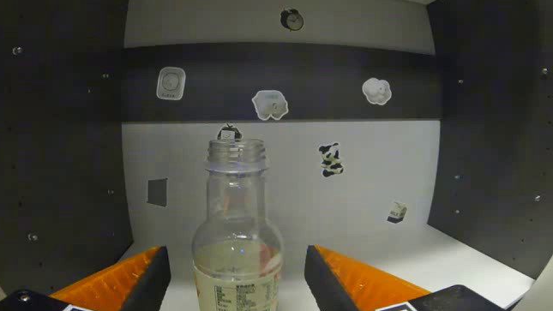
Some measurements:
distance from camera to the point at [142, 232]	35.0cm
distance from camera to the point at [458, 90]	33.3cm
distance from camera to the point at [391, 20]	35.4cm
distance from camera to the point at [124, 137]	32.1cm
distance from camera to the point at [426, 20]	36.1cm
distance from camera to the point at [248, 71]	33.5cm
